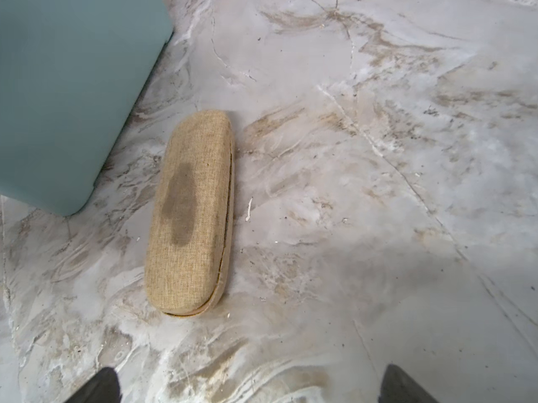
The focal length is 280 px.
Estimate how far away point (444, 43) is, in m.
0.211
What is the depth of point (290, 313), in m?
0.185
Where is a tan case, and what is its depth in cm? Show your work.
Location: (193, 218)
Opposite edges: (180, 315), (205, 110)
Span in the image = √((205 − 180)² + (315 − 110)²) = 207 px
Physical span ≈ 15.4 cm
Distance = focal length × physical span / span in the image = 280 × 15.4 / 207 = 20.8 cm
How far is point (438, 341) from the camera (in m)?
0.151
